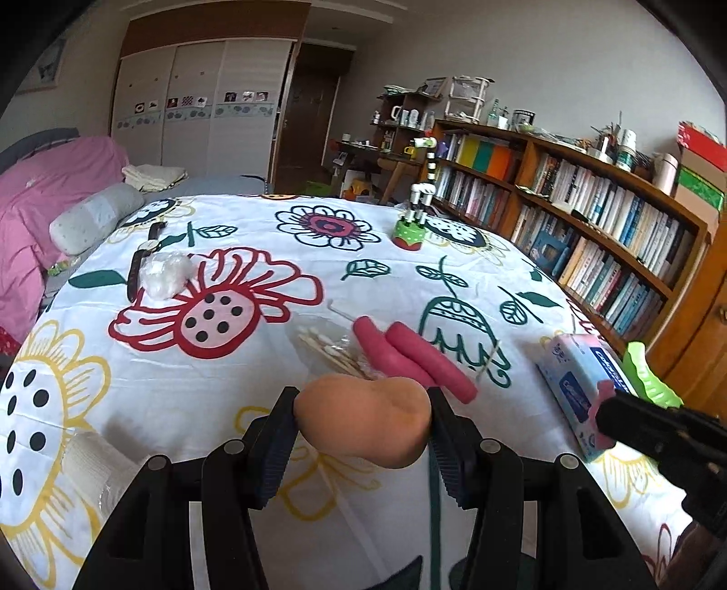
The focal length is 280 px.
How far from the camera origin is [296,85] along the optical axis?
3.510 m

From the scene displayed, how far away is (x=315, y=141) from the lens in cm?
431.6

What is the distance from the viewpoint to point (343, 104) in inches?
144.61

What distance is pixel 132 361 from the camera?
6.03 inches

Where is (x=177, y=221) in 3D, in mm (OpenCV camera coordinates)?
(-277, -146, 327)

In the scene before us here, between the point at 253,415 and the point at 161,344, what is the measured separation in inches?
3.85

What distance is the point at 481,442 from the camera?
0.259ft

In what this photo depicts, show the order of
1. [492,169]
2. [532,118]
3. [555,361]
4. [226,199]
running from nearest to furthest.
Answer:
[555,361]
[226,199]
[532,118]
[492,169]

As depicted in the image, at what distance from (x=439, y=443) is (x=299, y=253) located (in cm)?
26.9

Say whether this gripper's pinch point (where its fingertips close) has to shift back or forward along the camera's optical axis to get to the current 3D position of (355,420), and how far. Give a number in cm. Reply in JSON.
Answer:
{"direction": "back", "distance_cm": 3.6}

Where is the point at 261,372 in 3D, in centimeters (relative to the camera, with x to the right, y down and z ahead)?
(-7.1, 3.6, 18.0)

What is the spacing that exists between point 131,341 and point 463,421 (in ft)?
0.769

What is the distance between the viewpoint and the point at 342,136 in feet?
11.257

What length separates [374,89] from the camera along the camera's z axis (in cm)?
264.7

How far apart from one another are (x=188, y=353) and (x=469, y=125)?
1.626m

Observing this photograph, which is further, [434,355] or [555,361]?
[555,361]

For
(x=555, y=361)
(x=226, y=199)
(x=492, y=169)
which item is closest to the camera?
(x=555, y=361)

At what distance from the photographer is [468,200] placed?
138.5 centimetres

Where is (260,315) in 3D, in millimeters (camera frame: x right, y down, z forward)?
(-87, -3, 220)

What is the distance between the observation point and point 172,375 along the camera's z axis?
15.7cm

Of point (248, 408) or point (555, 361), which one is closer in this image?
point (248, 408)

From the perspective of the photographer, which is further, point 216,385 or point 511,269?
point 511,269

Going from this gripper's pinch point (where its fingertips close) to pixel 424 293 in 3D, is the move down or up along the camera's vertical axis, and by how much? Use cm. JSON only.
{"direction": "up", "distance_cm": 6.3}

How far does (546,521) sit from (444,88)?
2266mm

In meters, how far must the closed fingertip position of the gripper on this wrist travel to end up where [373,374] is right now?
0.045

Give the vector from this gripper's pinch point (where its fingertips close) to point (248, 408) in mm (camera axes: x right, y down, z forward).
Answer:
(-72, 21, 27)

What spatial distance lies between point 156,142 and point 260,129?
53.15 inches
